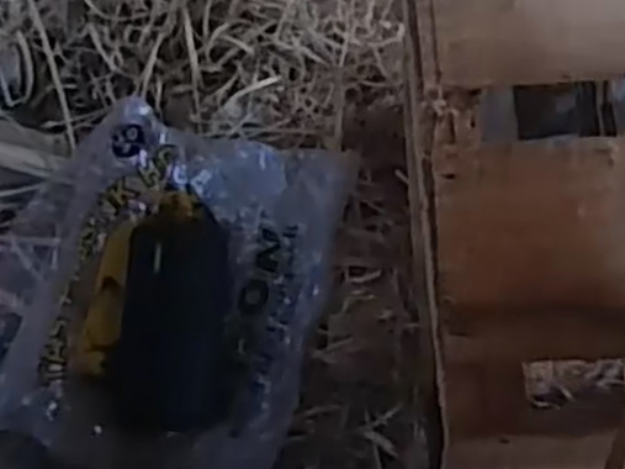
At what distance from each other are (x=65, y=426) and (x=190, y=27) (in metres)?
0.36

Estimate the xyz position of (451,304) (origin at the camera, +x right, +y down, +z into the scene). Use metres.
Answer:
(0.051, 0.025, 0.348)

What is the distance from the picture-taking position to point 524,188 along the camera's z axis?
0.37m

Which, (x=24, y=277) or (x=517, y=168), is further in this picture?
(x=24, y=277)

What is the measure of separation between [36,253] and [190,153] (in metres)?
0.15

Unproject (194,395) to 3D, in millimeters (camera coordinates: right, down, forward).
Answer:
(-90, 123, 745)

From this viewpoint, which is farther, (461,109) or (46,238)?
(46,238)

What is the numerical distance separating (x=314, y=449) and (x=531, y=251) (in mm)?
418

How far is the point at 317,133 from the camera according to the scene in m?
0.81

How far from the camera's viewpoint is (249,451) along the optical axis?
69.7 centimetres

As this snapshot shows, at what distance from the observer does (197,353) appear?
0.75 metres

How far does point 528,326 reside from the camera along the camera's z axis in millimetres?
345

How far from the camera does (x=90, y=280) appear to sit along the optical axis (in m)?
0.77

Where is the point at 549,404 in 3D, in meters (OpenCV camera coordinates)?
(0.085, 0.060, 0.341)

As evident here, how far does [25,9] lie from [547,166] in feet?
2.16

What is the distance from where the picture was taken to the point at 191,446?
0.73 metres

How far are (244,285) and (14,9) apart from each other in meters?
0.37

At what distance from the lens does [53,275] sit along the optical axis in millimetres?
736

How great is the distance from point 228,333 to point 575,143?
0.42 metres

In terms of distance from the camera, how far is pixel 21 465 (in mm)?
760
